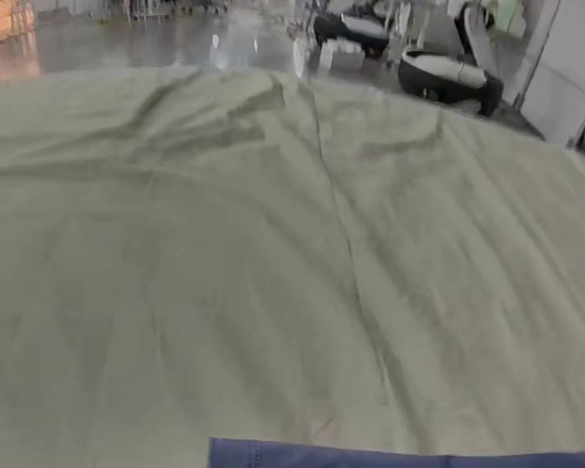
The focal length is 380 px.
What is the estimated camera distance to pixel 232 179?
0.319m

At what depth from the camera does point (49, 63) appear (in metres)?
2.807

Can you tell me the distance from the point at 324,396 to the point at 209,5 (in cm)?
597.3

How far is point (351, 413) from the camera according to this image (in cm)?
16.7

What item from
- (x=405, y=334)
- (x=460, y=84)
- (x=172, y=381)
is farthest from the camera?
(x=460, y=84)

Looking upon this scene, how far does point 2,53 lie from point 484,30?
4796 mm

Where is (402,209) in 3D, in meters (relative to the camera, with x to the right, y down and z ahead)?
(0.096, -0.024, 0.326)

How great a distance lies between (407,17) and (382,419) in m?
3.965

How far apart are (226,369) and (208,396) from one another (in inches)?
0.68

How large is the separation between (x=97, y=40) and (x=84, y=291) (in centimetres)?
430.9

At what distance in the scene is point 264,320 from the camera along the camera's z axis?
20.5cm

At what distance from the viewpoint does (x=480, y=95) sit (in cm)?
227.5

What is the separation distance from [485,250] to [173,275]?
0.826 ft

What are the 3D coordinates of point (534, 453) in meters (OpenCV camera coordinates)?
(0.139, 0.113, 0.158)

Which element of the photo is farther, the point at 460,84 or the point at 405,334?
the point at 460,84

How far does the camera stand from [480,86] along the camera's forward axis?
223.9 cm

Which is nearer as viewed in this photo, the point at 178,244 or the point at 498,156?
the point at 178,244

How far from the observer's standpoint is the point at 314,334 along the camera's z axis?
7.98 inches

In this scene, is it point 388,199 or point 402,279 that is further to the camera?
point 388,199

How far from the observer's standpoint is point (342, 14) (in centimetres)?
320.1

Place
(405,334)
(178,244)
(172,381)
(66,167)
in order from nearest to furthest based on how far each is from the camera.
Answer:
(172,381) < (405,334) < (178,244) < (66,167)

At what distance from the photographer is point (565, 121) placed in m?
2.192

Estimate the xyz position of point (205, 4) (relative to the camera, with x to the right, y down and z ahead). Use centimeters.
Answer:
(-117.7, -338.5, 484.9)
